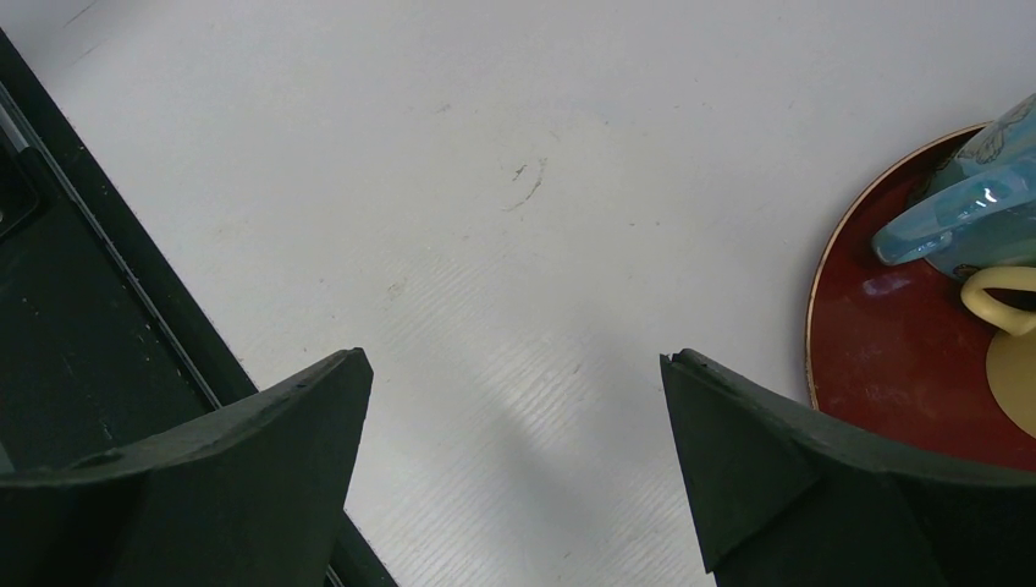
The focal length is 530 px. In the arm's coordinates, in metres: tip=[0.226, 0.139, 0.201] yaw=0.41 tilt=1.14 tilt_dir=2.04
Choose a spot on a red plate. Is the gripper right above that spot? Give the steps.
Red plate: pixel (897, 341)
Spot straight below the gripper: (557, 401)
Offset right in the picture ≈ 0.202 m
Offset up in the picture ≈ 0.032 m
Picture right, in the arm's axes = (cos(yaw), sin(yaw)) = (cos(0.41), sin(0.41)) = (0.917, 0.399)
Picture up, in the arm's axes = (-sin(yaw), cos(yaw)) = (-0.399, 0.917)
Move = offset right · picture right + offset up · picture up = 0.202 · (0.917, 0.399) + 0.032 · (-0.399, 0.917) = (0.172, 0.110) m
Target = tip + move = (0.226, 0.139) + (0.172, 0.110) = (0.398, 0.249) m
Distance to move = √(0.172² + 0.110²) = 0.204 m
Lined up (within 0.02 m)? 0.204 ≥ 0.02, so no
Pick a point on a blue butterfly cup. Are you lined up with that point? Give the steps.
Blue butterfly cup: pixel (937, 235)
Spot straight below the gripper: (557, 401)
Offset right in the picture ≈ 0.191 m
Offset up in the picture ≈ 0.073 m
Picture right, in the arm's axes = (cos(yaw), sin(yaw)) = (cos(0.41), sin(0.41)) = (0.917, 0.399)
Picture up, in the arm's axes = (-sin(yaw), cos(yaw)) = (-0.399, 0.917)
Move = offset right · picture right + offset up · picture up = 0.191 · (0.917, 0.399) + 0.073 · (-0.399, 0.917) = (0.146, 0.143) m
Target = tip + move = (0.226, 0.139) + (0.146, 0.143) = (0.372, 0.282) m
Distance to move = √(0.146² + 0.143²) = 0.204 m
Lined up (within 0.02 m)? 0.204 ≥ 0.02, so no
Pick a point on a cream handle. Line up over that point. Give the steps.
Cream handle: pixel (998, 278)
Spot straight below the gripper: (557, 401)
Offset right in the picture ≈ 0.235 m
Offset up in the picture ≈ 0.058 m
Picture right, in the arm's axes = (cos(yaw), sin(yaw)) = (cos(0.41), sin(0.41)) = (0.917, 0.399)
Picture up, in the arm's axes = (-sin(yaw), cos(yaw)) = (-0.399, 0.917)
Move = offset right · picture right + offset up · picture up = 0.235 · (0.917, 0.399) + 0.058 · (-0.399, 0.917) = (0.192, 0.147) m
Target = tip + move = (0.226, 0.139) + (0.192, 0.147) = (0.418, 0.286) m
Distance to move = √(0.192² + 0.147²) = 0.242 m
Lined up already (within 0.02 m)? 0.242 ≥ 0.02, so no
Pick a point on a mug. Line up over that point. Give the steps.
Mug: pixel (1012, 347)
Spot straight below the gripper: (557, 401)
Offset right in the picture ≈ 0.252 m
Offset up in the picture ≈ 0.026 m
Picture right, in the arm's axes = (cos(yaw), sin(yaw)) = (cos(0.41), sin(0.41)) = (0.917, 0.399)
Picture up, in the arm's axes = (-sin(yaw), cos(yaw)) = (-0.399, 0.917)
Move = offset right · picture right + offset up · picture up = 0.252 · (0.917, 0.399) + 0.026 · (-0.399, 0.917) = (0.221, 0.124) m
Target = tip + move = (0.226, 0.139) + (0.221, 0.124) = (0.447, 0.263) m
Distance to move = √(0.221² + 0.124²) = 0.253 m
Lined up already (within 0.02 m)? 0.253 ≥ 0.02, so no
